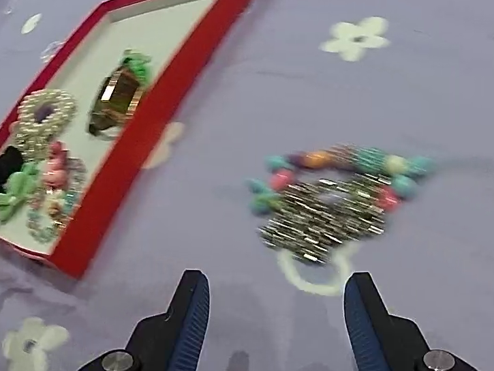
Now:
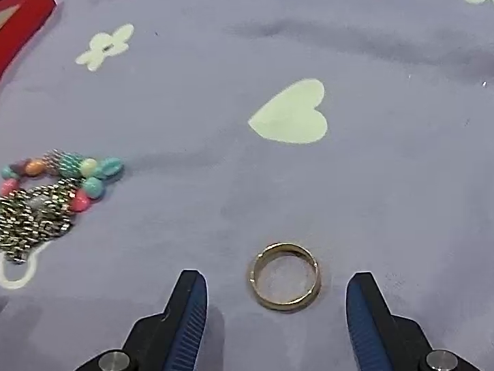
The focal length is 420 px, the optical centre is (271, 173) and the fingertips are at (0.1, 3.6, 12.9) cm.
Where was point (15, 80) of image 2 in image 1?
[237, 63]
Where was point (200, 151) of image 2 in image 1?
out of view
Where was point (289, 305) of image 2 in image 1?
out of view
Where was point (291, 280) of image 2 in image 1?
out of view
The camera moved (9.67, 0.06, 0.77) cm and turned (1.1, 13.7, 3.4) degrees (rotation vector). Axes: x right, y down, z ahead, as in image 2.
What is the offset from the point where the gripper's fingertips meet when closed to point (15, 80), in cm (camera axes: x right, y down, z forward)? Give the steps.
In image 1: (237, 63)
Lens distortion: too large to triangulate
Estimated depth ~ 26.7 cm
Right of the camera ~ -19.2 cm
Down from the camera ~ -7.0 cm
Offset = (right, down, depth) - fingertips = (-19.2, -7.0, 26.7) - (0.1, 3.6, 12.9) = (-19.3, -10.6, 13.8) cm
Would the fingertips close on that exact spot? no
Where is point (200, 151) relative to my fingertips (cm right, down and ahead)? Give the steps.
In image 1: out of view, so can't triangulate
Estimated depth ~ 18.5 cm
Right of the camera = (x - centre x) * depth / focal length = (200 - 271) * 18.5 / 420 = -3.1 cm
Down from the camera = (y - centre y) * depth / focal length = (151 - 173) * 18.5 / 420 = -1.0 cm
Offset = (right, down, depth) - fingertips = (-3.1, -1.0, 18.5) - (0.1, 3.6, 12.9) = (-3.2, -4.6, 5.6) cm
Would the fingertips close on that exact spot? no
